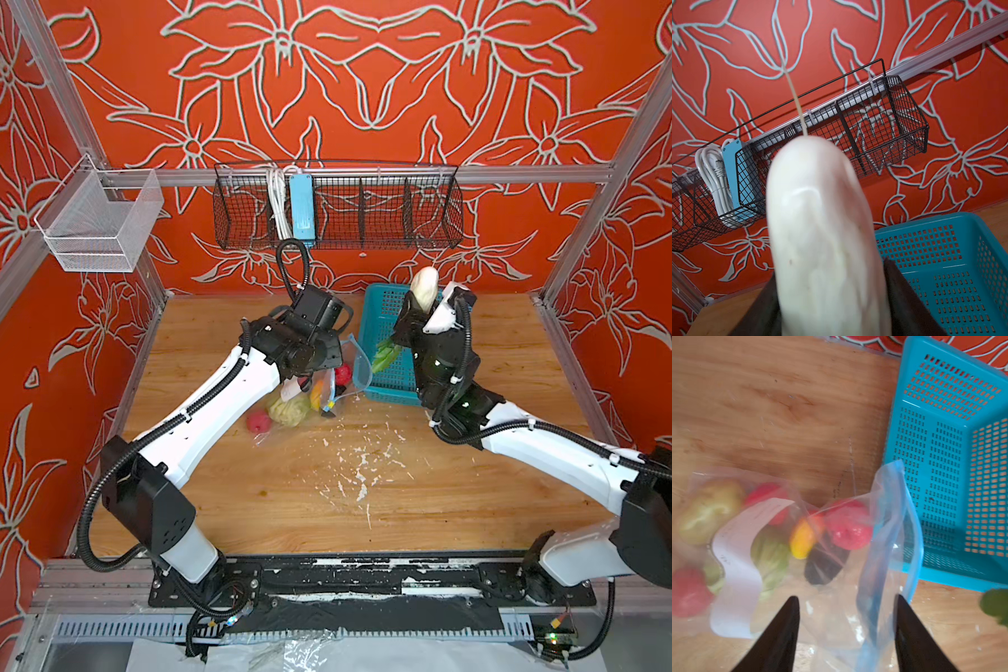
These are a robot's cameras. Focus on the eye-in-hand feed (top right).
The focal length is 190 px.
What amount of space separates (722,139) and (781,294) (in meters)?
0.495

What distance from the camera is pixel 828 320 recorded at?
6.1cm

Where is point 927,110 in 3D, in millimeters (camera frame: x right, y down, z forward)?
(204, -128, 440)

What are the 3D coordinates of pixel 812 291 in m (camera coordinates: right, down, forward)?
(-0.009, 0.038, 0.063)

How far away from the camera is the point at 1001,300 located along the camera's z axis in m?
0.308

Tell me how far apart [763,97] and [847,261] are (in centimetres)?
44.5

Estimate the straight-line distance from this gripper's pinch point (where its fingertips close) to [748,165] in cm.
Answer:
36.3

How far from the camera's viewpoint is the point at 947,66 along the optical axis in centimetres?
40.5

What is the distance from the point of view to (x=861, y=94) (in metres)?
0.395

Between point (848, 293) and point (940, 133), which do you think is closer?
point (848, 293)

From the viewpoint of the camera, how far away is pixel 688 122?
0.453 meters

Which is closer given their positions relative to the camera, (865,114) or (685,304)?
(865,114)

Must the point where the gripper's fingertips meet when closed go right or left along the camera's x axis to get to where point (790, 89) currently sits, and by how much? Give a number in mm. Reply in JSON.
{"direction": "left", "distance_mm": 110}

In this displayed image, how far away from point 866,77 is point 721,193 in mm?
389

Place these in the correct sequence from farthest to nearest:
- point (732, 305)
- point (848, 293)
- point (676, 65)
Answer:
point (732, 305)
point (676, 65)
point (848, 293)

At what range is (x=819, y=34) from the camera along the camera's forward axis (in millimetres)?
382

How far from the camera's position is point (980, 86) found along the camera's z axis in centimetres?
42.0

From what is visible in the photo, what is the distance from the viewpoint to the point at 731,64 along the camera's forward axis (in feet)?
1.321

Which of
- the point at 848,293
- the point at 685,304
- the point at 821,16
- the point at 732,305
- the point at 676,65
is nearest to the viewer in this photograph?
the point at 848,293

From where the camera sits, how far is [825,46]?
0.390 meters

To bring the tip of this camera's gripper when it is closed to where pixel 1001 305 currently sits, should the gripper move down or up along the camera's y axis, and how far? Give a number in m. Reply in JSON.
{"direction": "down", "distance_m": 0.158}

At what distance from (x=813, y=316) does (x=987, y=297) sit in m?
0.433

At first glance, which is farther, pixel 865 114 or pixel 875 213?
pixel 875 213

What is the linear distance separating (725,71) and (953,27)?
489mm

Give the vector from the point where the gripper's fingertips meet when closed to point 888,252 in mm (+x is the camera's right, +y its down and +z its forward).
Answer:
(115, 138, 354)

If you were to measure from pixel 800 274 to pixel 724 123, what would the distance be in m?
0.492

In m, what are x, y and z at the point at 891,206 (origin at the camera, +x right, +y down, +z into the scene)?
(0.146, 0.102, 0.542)
